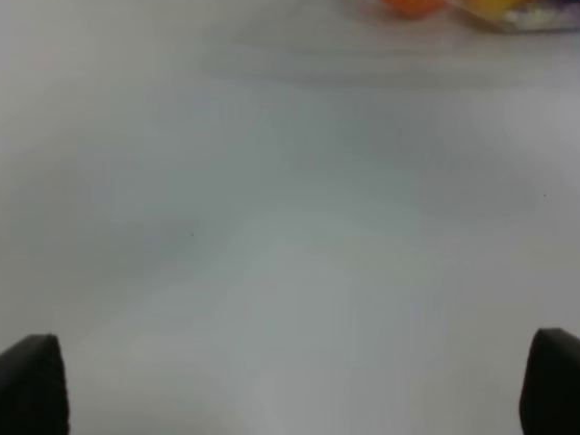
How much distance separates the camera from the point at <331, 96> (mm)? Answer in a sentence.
In this image, the depth of the point at <331, 96> is roughly 522 millimeters.
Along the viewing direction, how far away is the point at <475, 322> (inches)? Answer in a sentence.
The z-distance from the camera to the point at <475, 322> is 16.5 inches.
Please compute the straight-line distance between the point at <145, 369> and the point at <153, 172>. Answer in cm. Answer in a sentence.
Measured in 3D, the distance from the point at <145, 369> to the point at <153, 172> is 15.5 centimeters.
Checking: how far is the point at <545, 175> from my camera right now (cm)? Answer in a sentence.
The camera sees the point at <545, 175> at a depth of 48.7 centimeters.
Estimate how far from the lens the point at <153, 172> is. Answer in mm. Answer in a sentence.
Seen from the camera, the point at <153, 172> lies at a depth of 477 millimeters.
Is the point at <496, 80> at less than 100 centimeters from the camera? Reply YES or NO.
YES
